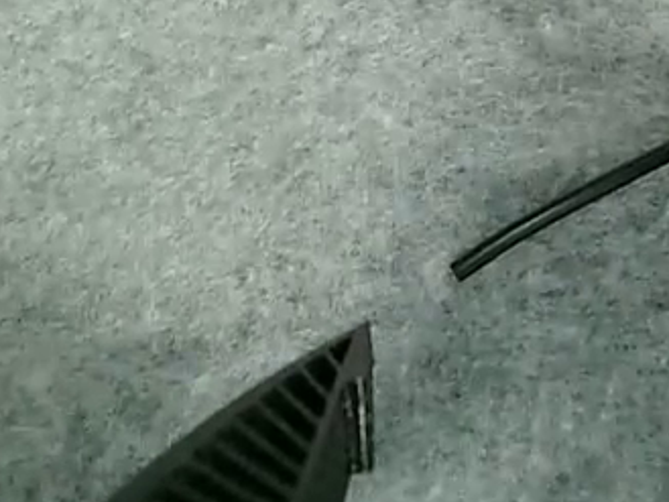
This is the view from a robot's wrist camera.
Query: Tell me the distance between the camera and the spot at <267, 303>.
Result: 9.1 inches
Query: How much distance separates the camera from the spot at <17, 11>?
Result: 11.7 inches
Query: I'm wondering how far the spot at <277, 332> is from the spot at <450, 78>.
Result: 3.3 inches
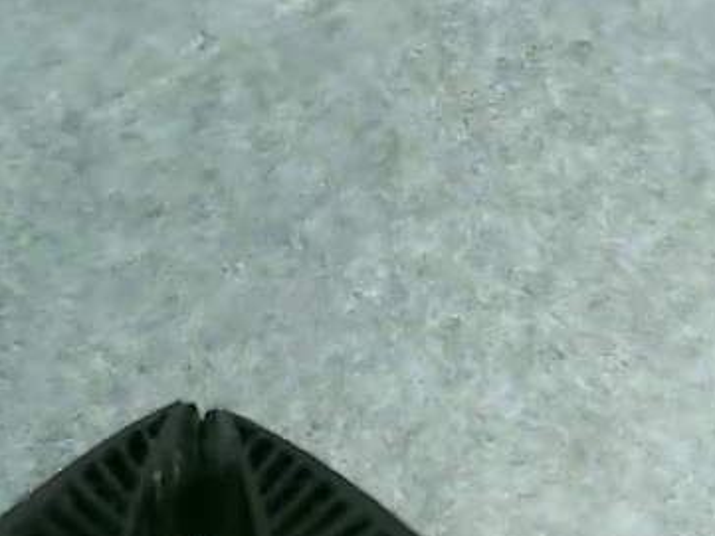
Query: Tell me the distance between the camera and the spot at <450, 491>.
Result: 10.6 inches
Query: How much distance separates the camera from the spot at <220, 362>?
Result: 10.1 inches
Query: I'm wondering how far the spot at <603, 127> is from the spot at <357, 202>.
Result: 3.4 inches
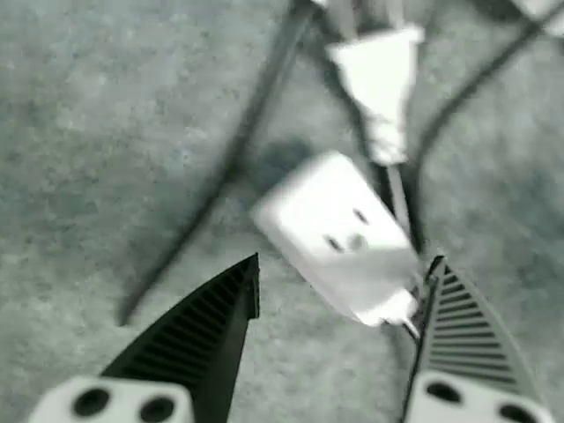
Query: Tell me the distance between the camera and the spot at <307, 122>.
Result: 4.9 inches
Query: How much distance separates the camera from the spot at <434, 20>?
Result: 4.5 inches
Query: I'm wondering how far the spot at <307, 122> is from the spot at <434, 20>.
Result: 1.8 inches
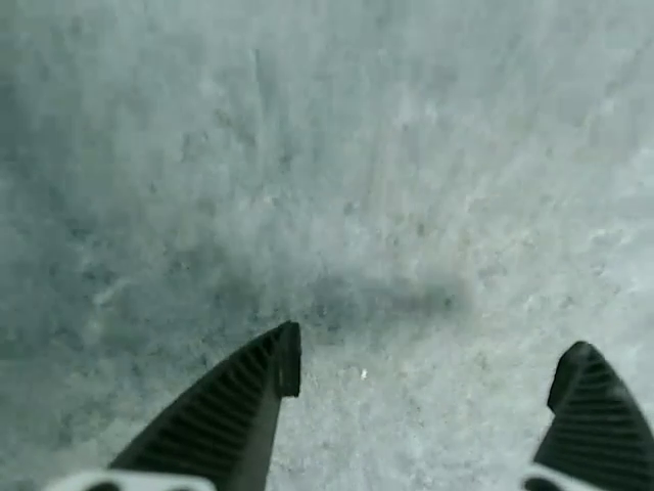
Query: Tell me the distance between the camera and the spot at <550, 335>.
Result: 5.8 inches
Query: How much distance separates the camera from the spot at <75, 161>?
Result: 5.4 inches
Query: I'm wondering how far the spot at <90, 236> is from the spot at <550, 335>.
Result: 5.8 inches
